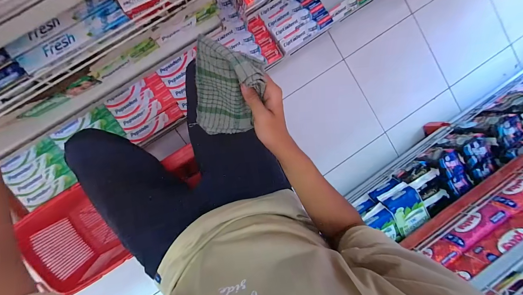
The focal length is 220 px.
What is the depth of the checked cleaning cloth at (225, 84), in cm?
32.9
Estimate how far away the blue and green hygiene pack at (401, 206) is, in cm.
79.6
